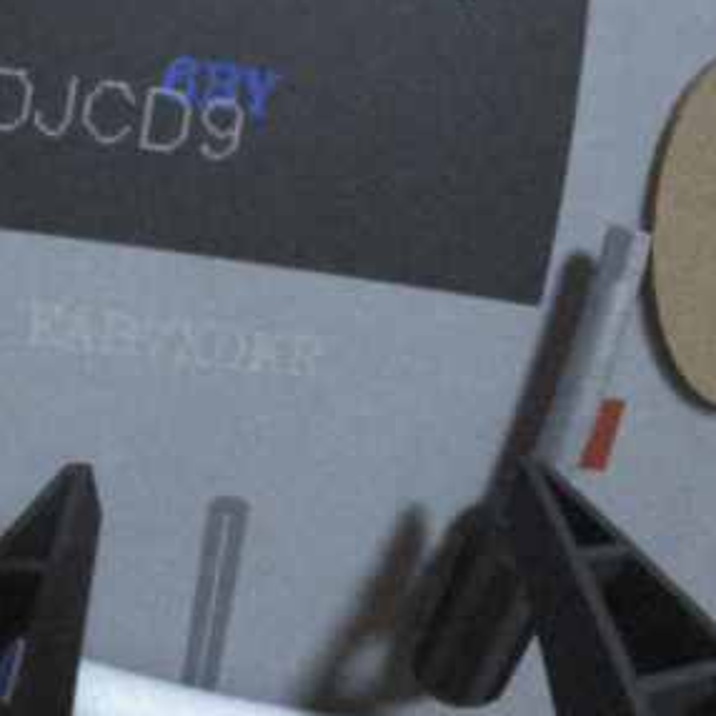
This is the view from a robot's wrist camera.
I'd like the distance from the camera to the screwdriver @ x=486, y=574. 123 millimeters.
Work out how far pixel x=56, y=133 is from the camera's viewpoint. 93 millimeters.
Find the real distance, not the image one, between pixel x=299, y=108 and the screwdriver @ x=486, y=574. 89 millimeters.
Find the depth of pixel x=364, y=168. 110 millimeters.
Depth reading at pixel x=299, y=108? 104 millimeters.
What is the distance between the camera and pixel x=121, y=204? 100 millimeters.
What depth does the camera see pixel x=106, y=494 at? 112 millimeters.
How far is pixel x=266, y=336 from pixel x=106, y=494? 40 millimeters.
